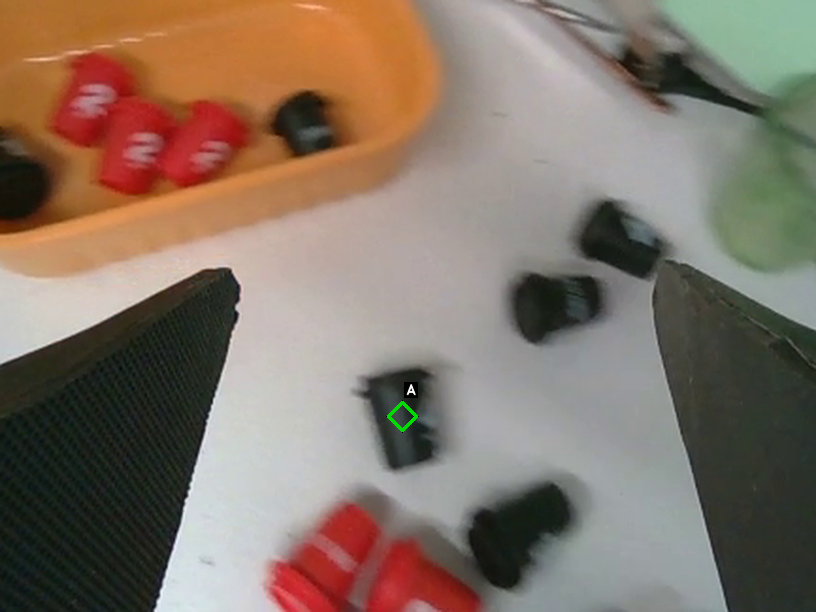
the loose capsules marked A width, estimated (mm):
30
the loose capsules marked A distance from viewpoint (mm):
322
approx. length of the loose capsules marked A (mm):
42
